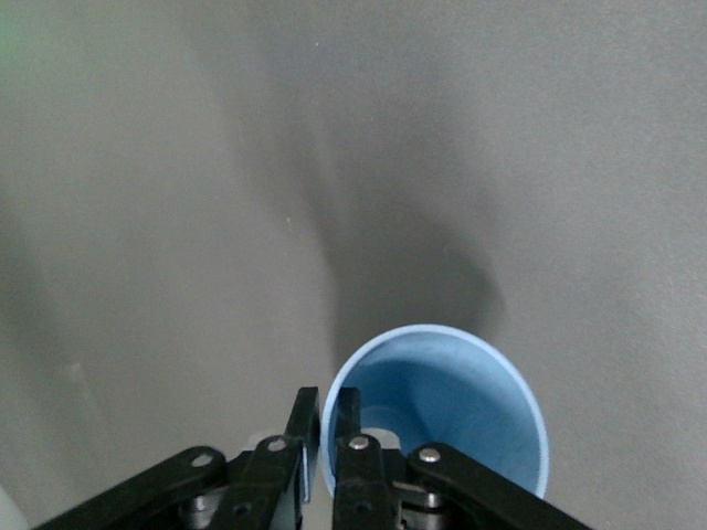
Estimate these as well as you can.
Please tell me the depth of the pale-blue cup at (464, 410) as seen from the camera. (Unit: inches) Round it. 7 in
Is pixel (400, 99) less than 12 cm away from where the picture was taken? No
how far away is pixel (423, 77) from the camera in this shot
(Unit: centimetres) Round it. 19 cm
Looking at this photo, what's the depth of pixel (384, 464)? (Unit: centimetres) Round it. 11 cm
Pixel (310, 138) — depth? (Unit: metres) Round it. 0.22 m
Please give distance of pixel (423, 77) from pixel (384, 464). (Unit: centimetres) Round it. 16 cm
